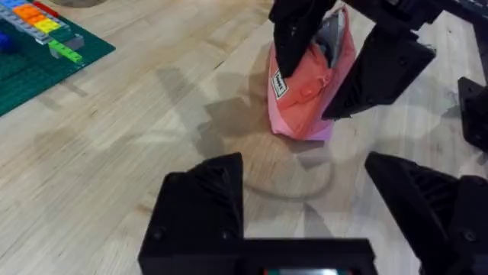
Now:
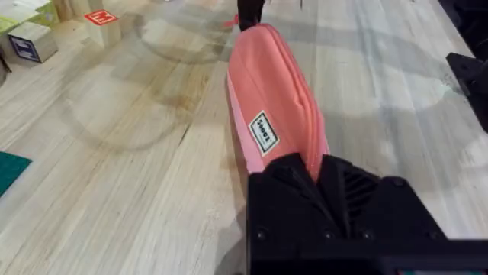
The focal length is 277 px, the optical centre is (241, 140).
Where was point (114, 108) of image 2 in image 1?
[175, 35]
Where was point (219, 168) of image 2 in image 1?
[237, 92]
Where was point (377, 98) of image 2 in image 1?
hidden
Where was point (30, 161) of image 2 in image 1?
[114, 48]
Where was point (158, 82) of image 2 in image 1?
[209, 29]
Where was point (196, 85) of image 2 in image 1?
[236, 39]
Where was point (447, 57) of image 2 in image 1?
[458, 80]
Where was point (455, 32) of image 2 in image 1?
[478, 64]
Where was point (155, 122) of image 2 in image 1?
[200, 52]
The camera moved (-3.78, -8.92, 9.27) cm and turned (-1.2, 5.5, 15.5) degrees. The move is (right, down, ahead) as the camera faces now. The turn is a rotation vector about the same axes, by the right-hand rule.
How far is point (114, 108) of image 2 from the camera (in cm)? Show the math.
In image 1: (175, 35)
Lens distortion: small
With the camera's turn undone = (175, 35) rotated by (1.2, -5.5, -15.5) degrees = (118, 51)
Disparity in y = 51 − 108 = -57 px
Pixels from centre = 51 − 140 = -89 px
Depth = (focal length × move down − pixels from centre × move ahead) / disparity = (277 × (-8.92) − (-89) × 9.27) / (-57) = (-2470.84 − (-825.03)) / (-57) = -1645.81 / (-57) = 28.9 cm
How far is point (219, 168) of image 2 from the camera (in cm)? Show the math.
In image 1: (237, 92)
Lens distortion: small
With the camera's turn undone = (237, 92) rotated by (1.2, -5.5, -15.5) degrees = (197, 92)
Disparity in y = 92 − 168 = -76 px
Pixels from centre = 92 − 140 = -48 px
Depth = (focal length × move down − pixels from centre × move ahead) / disparity = (277 × (-8.92) − (-48) × 9.27) / (-76) = (-2470.84 − (-444.96)) / (-76) = -2025.88 / (-76) = 26.7 cm
